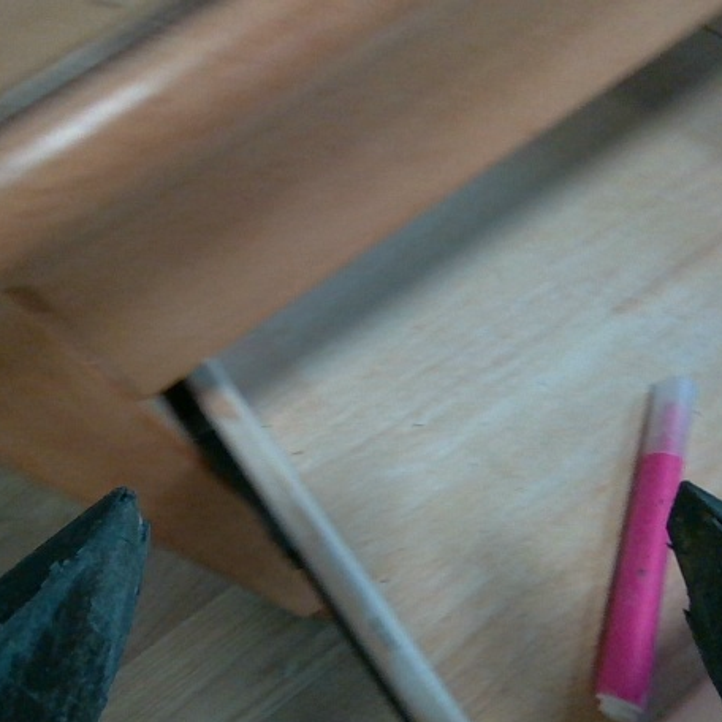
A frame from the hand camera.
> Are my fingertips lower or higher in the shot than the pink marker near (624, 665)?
Higher
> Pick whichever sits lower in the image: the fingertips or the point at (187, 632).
The point at (187, 632)
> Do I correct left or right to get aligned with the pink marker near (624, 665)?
Right
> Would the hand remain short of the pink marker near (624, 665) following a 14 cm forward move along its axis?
No
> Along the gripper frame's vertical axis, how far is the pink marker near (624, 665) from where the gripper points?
Down 11.9 cm
